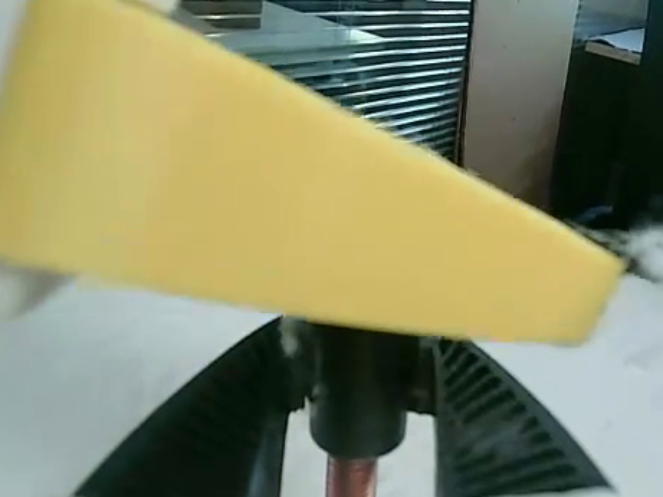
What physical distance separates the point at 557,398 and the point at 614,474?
0.161ft

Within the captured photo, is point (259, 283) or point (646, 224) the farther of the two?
point (646, 224)

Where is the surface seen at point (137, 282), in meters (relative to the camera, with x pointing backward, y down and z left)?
(-0.068, 0.003, 0.019)

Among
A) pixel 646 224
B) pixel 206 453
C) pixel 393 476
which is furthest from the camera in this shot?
pixel 646 224

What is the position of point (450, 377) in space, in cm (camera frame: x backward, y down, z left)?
(-10.9, 2.2, -2.0)

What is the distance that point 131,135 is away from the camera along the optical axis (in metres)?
0.066

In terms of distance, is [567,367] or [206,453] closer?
[206,453]

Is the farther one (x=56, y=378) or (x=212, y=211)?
(x=56, y=378)

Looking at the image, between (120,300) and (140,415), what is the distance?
0.085 meters

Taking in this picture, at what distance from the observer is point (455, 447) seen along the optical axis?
92mm

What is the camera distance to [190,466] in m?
0.091

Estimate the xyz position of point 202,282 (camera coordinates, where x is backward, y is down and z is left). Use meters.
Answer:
(-0.069, 0.003, 0.013)

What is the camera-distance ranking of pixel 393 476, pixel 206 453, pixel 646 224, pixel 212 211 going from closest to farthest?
pixel 212 211 → pixel 206 453 → pixel 393 476 → pixel 646 224

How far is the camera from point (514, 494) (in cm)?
8.3

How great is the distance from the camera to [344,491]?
129 millimetres

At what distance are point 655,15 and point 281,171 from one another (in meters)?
0.660

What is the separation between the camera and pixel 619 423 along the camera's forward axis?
32.6 centimetres

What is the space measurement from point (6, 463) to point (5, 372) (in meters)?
0.052

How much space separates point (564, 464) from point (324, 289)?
0.043 meters

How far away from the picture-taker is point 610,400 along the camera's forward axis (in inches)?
13.40

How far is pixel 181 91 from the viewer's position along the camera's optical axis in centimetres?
6.6

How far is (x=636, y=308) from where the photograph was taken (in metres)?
0.429

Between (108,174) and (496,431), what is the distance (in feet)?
0.210
